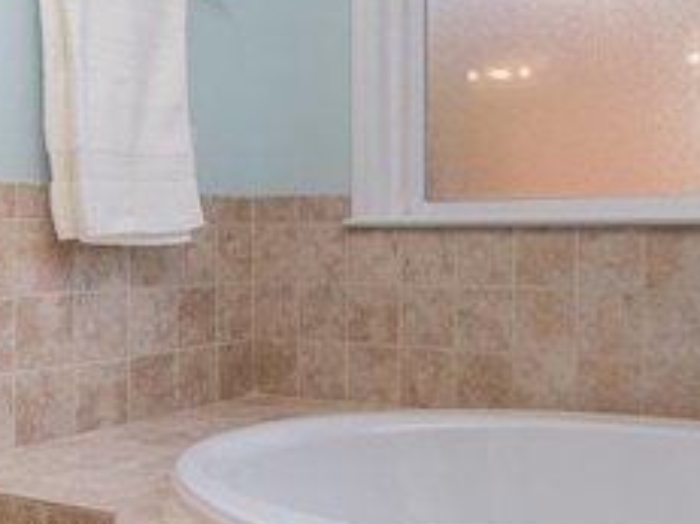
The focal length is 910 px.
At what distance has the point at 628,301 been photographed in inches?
74.9

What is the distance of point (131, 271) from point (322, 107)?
25.3 inches

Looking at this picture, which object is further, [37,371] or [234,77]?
[234,77]

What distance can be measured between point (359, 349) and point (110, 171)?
750 mm

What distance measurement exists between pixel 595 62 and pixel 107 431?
4.46 feet

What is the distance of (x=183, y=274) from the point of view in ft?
7.41

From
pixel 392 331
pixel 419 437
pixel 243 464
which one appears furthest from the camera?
pixel 392 331

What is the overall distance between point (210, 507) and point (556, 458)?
32.7 inches

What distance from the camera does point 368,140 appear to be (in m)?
2.27

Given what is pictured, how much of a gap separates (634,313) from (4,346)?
4.17 ft

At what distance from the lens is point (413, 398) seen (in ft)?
7.19

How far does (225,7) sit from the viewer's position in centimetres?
239

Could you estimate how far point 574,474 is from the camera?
5.91ft

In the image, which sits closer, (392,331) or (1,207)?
(1,207)

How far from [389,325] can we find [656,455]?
0.75 meters

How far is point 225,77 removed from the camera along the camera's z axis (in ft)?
7.86

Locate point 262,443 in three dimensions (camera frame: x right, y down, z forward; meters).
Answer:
(-0.16, 0.34, 1.71)

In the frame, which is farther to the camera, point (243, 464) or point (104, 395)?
point (104, 395)

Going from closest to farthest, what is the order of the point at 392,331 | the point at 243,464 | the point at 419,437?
1. the point at 243,464
2. the point at 419,437
3. the point at 392,331

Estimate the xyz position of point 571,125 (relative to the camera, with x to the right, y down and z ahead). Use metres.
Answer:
(0.52, -0.32, 2.08)

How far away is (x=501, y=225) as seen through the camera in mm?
2061

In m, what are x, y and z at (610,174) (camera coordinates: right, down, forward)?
(0.60, -0.20, 2.02)

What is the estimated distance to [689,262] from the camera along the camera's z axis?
1.83m
